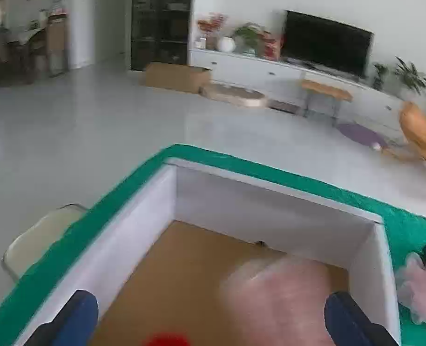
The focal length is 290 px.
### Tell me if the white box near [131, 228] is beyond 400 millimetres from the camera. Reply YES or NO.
NO

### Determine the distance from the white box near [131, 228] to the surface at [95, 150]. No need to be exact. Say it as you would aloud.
one thousand six hundred twenty-six millimetres

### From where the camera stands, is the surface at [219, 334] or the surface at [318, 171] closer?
the surface at [219, 334]

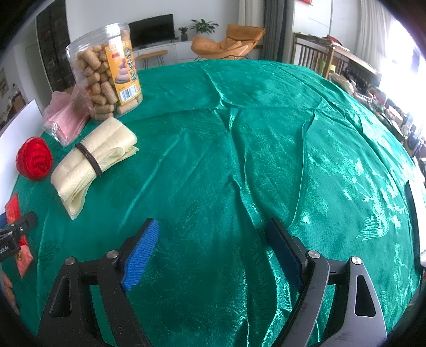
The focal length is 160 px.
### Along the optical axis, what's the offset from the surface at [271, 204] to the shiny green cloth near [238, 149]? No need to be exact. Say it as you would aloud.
forty millimetres

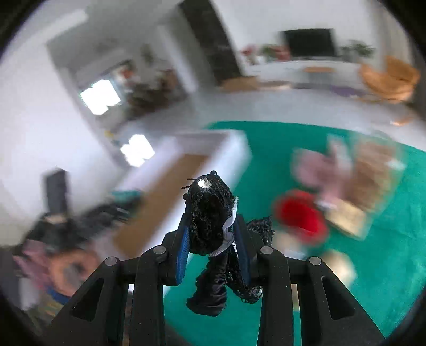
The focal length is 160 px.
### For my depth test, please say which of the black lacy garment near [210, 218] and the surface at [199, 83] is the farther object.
the surface at [199, 83]

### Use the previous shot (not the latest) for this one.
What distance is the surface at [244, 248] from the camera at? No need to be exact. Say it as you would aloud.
one hundred seven millimetres

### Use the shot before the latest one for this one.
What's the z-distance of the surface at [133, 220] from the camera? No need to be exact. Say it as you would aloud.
one hundred twenty millimetres

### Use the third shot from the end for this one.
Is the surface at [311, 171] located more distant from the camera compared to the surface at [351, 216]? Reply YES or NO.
YES

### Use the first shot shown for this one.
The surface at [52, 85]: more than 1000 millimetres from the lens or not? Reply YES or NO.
YES

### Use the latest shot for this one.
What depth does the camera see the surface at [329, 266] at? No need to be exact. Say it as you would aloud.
one hundred ninety millimetres

